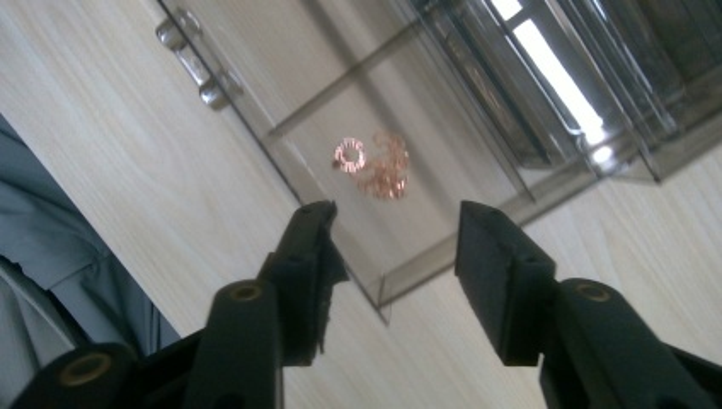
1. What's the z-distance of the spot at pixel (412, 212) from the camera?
Its depth is about 8 inches.
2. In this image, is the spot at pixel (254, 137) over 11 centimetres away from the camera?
Yes.
